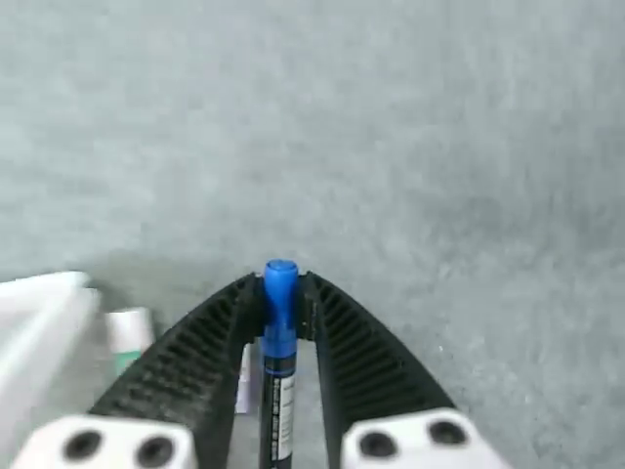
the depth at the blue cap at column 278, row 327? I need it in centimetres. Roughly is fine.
The blue cap at column 278, row 327 sits about 14 centimetres away.

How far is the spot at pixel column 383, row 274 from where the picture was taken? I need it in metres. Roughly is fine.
Close to 0.24 metres.

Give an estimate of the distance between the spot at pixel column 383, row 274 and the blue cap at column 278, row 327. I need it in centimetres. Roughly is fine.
Straight line: 11 centimetres.

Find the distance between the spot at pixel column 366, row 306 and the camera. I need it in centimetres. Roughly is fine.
About 24 centimetres from the camera.

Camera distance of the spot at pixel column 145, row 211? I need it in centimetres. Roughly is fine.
I'd say 25 centimetres.

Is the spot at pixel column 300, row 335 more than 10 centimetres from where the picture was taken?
yes

